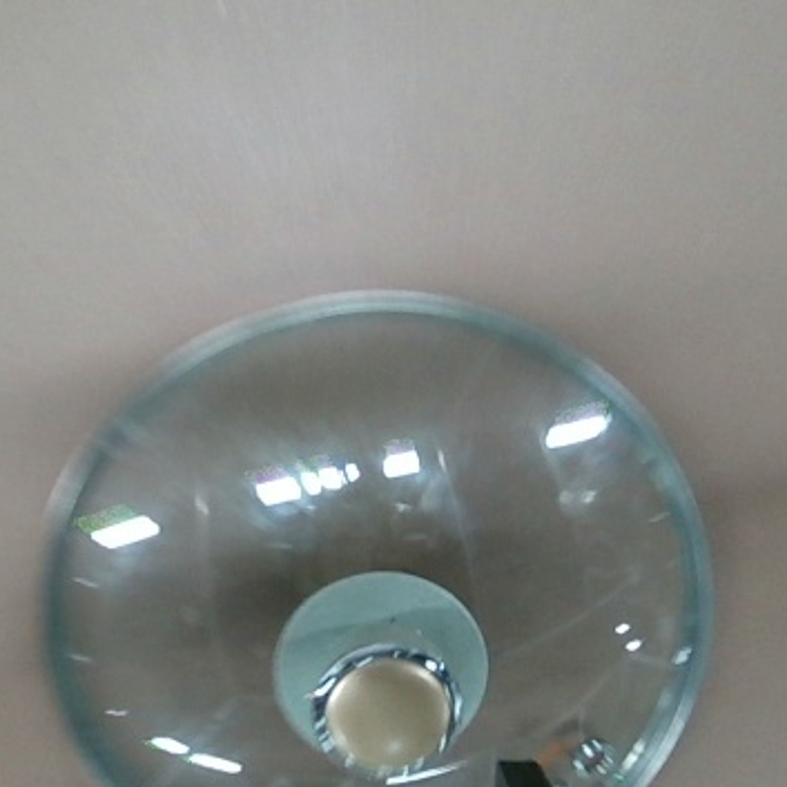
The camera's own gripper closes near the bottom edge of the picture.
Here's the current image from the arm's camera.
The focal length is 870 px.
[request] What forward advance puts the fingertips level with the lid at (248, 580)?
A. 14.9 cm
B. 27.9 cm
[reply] A.
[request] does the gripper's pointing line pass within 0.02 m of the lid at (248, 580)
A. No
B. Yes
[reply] B.
